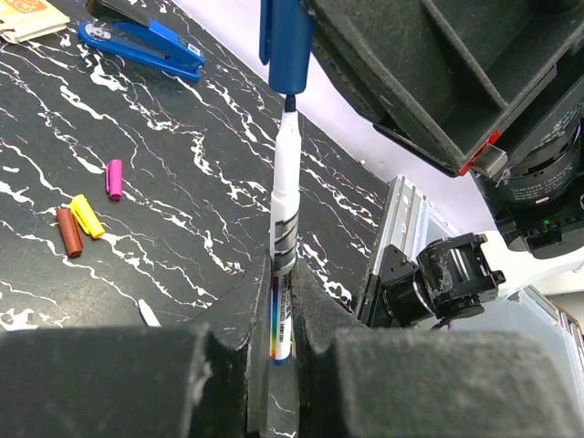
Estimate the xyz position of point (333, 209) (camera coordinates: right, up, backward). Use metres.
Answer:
(0.071, 0.017, -0.534)

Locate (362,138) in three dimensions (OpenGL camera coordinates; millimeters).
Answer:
(143, 154, -666)

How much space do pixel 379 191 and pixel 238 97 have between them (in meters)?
0.29

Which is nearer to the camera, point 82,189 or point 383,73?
point 383,73

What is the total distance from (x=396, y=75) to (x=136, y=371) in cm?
10.3

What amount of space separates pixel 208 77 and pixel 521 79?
482 millimetres

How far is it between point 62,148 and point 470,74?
36.4 centimetres

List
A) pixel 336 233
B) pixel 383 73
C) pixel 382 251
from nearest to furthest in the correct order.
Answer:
pixel 383 73 < pixel 336 233 < pixel 382 251

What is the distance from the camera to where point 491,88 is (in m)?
0.11

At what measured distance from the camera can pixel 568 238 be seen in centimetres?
22.6

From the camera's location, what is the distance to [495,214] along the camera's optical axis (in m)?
0.26

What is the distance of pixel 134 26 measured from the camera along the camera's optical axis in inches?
16.71

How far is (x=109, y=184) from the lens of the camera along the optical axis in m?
0.35

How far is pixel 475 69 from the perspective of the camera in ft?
0.36

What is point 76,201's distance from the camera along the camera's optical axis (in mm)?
318

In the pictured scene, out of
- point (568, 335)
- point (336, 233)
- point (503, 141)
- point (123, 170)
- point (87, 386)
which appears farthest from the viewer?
point (568, 335)

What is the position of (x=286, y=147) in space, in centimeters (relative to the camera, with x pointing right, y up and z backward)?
(0.0, 2.3, -11.0)

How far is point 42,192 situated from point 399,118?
0.32m

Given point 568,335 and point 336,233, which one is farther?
point 568,335

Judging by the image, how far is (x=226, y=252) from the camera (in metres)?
0.39

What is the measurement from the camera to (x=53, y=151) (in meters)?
0.34

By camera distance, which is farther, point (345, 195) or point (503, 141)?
point (345, 195)

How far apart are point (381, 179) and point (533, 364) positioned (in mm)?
665
